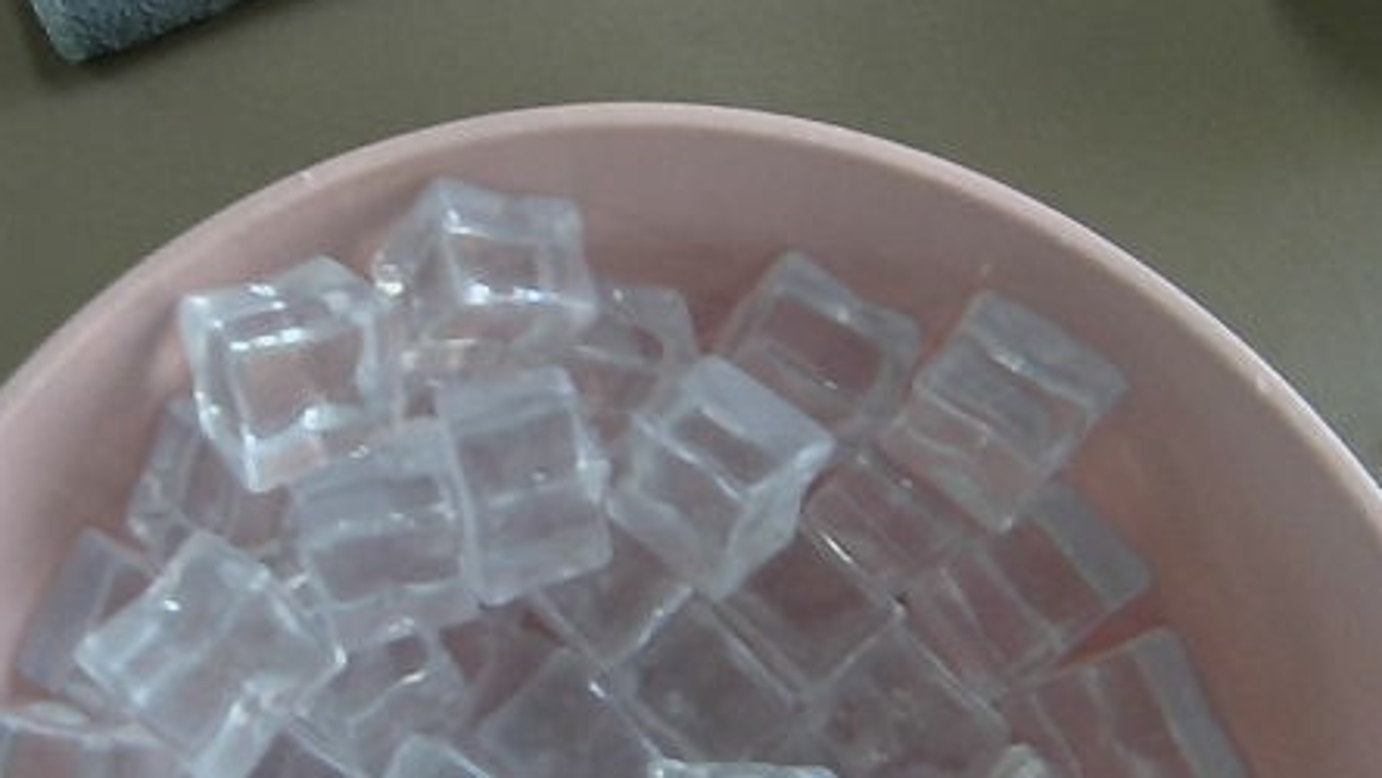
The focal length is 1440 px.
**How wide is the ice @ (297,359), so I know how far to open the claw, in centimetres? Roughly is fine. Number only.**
3

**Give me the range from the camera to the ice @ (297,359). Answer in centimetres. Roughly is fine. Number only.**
19

